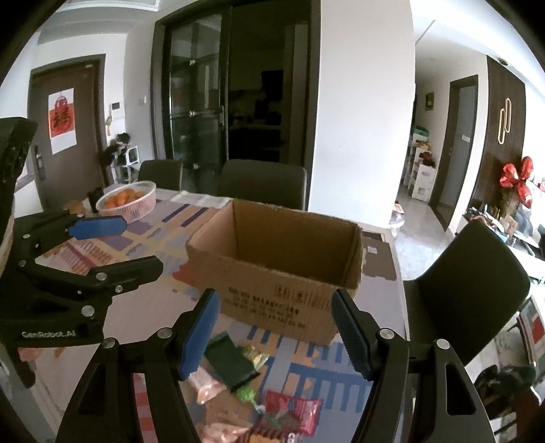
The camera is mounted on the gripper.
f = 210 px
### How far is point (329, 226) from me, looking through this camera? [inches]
about 13.3 in

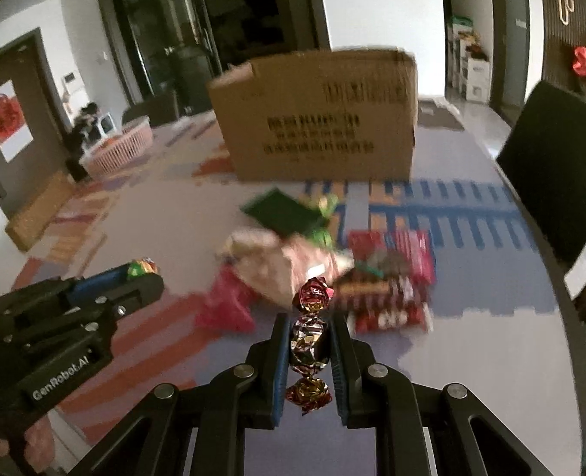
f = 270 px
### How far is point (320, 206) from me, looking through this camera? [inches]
about 11.0 in

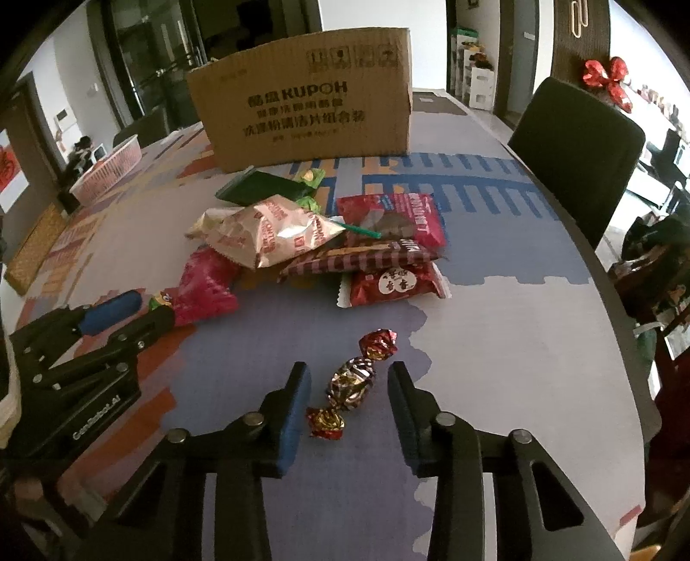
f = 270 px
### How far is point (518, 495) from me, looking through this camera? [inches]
about 1.7 in

